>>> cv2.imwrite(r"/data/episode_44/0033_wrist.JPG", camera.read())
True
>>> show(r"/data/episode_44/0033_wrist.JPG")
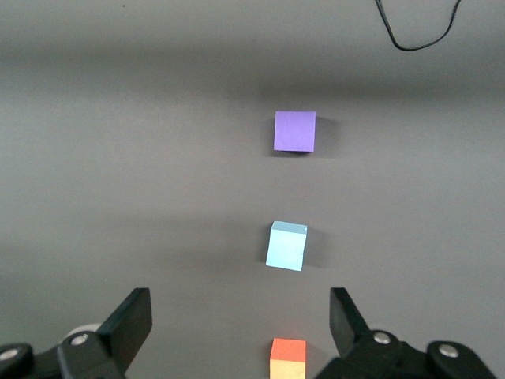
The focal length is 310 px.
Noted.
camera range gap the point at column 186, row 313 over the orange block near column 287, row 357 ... 79 mm.
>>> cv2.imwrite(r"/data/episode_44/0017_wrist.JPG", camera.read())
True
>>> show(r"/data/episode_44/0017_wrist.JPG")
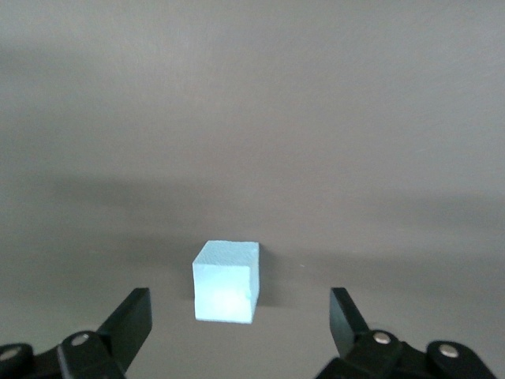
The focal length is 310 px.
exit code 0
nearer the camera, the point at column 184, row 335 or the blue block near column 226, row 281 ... The blue block near column 226, row 281.
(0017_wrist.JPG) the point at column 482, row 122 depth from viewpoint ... 292 mm.
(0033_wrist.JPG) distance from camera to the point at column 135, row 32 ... 554 mm.
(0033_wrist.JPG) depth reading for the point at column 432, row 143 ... 492 mm.
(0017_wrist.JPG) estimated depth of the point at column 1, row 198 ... 370 mm.
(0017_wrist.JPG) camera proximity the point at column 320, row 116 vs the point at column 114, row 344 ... The point at column 114, row 344.
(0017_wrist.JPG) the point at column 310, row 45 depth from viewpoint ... 293 mm.
